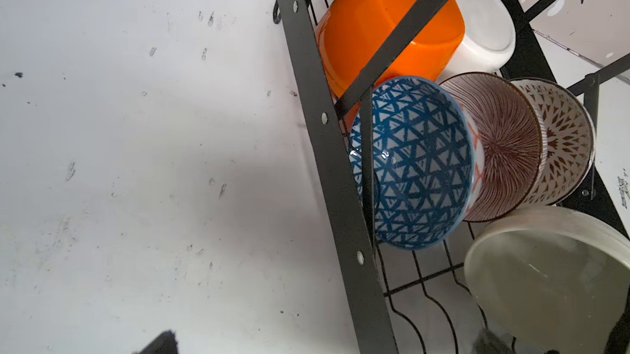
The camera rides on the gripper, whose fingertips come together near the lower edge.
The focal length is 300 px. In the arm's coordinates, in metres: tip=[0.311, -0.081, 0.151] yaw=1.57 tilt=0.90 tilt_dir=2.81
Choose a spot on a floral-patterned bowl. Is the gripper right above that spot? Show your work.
Floral-patterned bowl: pixel (566, 141)
Going straight down, the gripper lands at: (246, 318)
Error right in the image ~ 0.246 m
Error up in the image ~ 0.127 m
Image right, in the arm's axes = (cos(yaw), sin(yaw)) = (cos(1.57), sin(1.57)) = (0.001, 1.000)
Image up, in the arm's axes = (-sin(yaw), cos(yaw)) = (-1.000, 0.001)
Move = error right * image right + error up * image up = 0.246 * (0.001, 1.000) + 0.127 * (-1.000, 0.001) = (-0.127, 0.246) m
Target = tip + move = (0.311, -0.081) + (-0.127, 0.246) = (0.184, 0.165) m
Length of the move = sqrt((-0.127)**2 + 0.246**2) = 0.277 m
Lined up (within 0.02 m)? 0.277 >= 0.02, so no
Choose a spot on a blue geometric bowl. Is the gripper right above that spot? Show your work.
Blue geometric bowl: pixel (416, 159)
Going straight down, the gripper lands at: (246, 318)
Error right in the image ~ 0.101 m
Error up in the image ~ 0.099 m
Image right, in the arm's axes = (cos(yaw), sin(yaw)) = (cos(1.57), sin(1.57)) = (0.001, 1.000)
Image up, in the arm's axes = (-sin(yaw), cos(yaw)) = (-1.000, 0.001)
Move = error right * image right + error up * image up = 0.101 * (0.001, 1.000) + 0.099 * (-1.000, 0.001) = (-0.099, 0.101) m
Target = tip + move = (0.311, -0.081) + (-0.099, 0.101) = (0.212, 0.020) m
Length of the move = sqrt((-0.099)**2 + 0.101**2) = 0.141 m
Lined up (within 0.02 m)? 0.141 >= 0.02, so no
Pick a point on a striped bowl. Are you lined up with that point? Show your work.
Striped bowl: pixel (505, 146)
Going straight down, the gripper lands at: (246, 318)
Error right in the image ~ 0.189 m
Error up in the image ~ 0.120 m
Image right, in the arm's axes = (cos(yaw), sin(yaw)) = (cos(1.57), sin(1.57)) = (0.001, 1.000)
Image up, in the arm's axes = (-sin(yaw), cos(yaw)) = (-1.000, 0.001)
Move = error right * image right + error up * image up = 0.189 * (0.001, 1.000) + 0.120 * (-1.000, 0.001) = (-0.120, 0.189) m
Target = tip + move = (0.311, -0.081) + (-0.120, 0.189) = (0.191, 0.108) m
Length of the move = sqrt((-0.120)**2 + 0.189**2) = 0.224 m
Lined up (within 0.02 m)? 0.224 >= 0.02, so no
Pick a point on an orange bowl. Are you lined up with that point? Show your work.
Orange bowl: pixel (384, 19)
Going straight down, the gripper lands at: (246, 318)
Error right in the image ~ 0.064 m
Error up in the image ~ 0.182 m
Image right, in the arm's axes = (cos(yaw), sin(yaw)) = (cos(1.57), sin(1.57)) = (0.001, 1.000)
Image up, in the arm's axes = (-sin(yaw), cos(yaw)) = (-1.000, 0.001)
Move = error right * image right + error up * image up = 0.064 * (0.001, 1.000) + 0.182 * (-1.000, 0.001) = (-0.182, 0.064) m
Target = tip + move = (0.311, -0.081) + (-0.182, 0.064) = (0.129, -0.017) m
Length of the move = sqrt((-0.182)**2 + 0.064**2) = 0.193 m
Lined up (within 0.02 m)? 0.193 >= 0.02, so no
